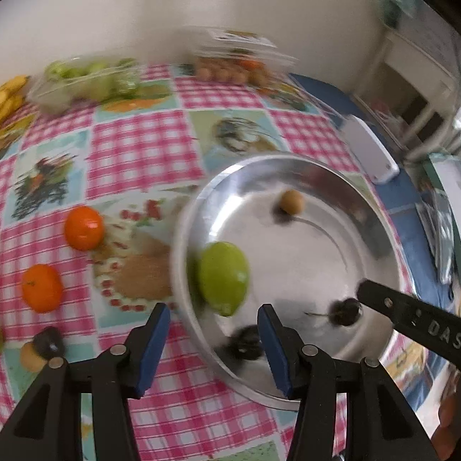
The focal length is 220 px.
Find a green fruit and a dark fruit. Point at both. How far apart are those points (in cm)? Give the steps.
Green fruit: at (222, 269), depth ≈ 14.5 cm
Dark fruit: at (48, 342), depth ≈ 11.8 cm
Gap in the image plane ≈ 14.0 cm
Depth gap = 14.5 - 11.8 = 2.7 cm
Total distance = √(gap in the image plane² + depth gap²) = √(14.0² + 2.7²) = 14.3 cm
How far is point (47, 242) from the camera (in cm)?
16.4
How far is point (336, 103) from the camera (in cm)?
34.0
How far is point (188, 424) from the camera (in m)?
0.129
